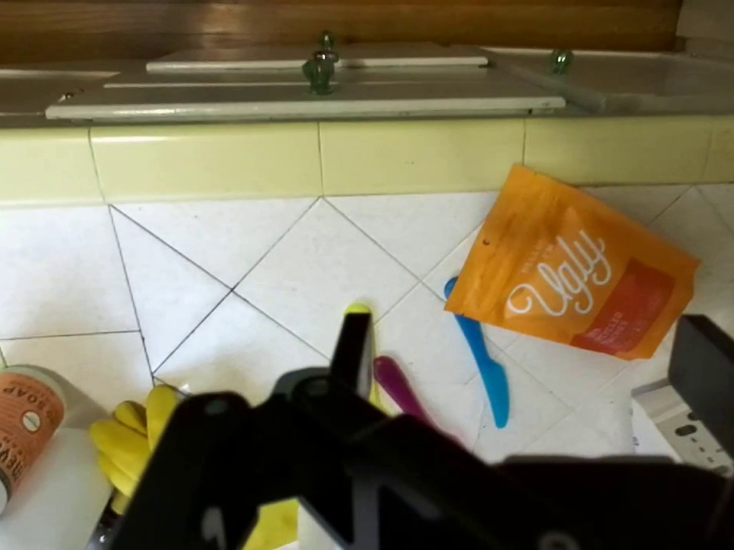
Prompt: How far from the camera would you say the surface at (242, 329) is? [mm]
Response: 472 mm

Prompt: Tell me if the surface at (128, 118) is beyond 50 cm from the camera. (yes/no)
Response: No

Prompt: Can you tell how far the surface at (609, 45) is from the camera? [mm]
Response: 1161 mm

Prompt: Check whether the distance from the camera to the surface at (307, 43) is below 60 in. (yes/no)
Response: Yes

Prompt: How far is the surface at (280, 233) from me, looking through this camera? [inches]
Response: 17 in

